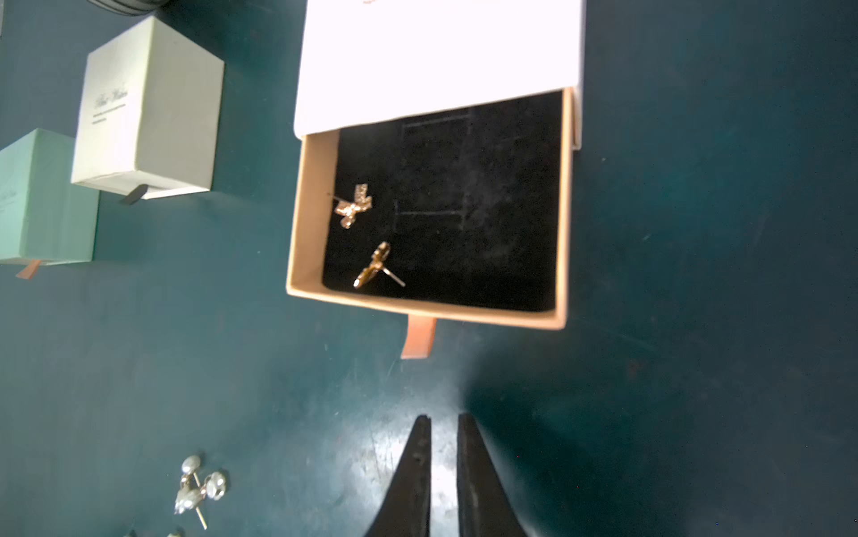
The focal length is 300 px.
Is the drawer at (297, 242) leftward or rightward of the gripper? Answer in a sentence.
The lateral correction needed for the drawer at (297, 242) is to the left.
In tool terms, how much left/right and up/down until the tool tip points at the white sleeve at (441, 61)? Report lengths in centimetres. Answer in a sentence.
To line the gripper up with the white sleeve at (441, 61), it should move 0.2 centimetres left and 9.8 centimetres up.
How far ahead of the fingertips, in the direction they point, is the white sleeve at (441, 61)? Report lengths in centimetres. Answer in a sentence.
The remaining forward travel before the fingers are even with the white sleeve at (441, 61) is 4.0 centimetres.
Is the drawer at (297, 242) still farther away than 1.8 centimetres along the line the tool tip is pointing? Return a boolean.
True
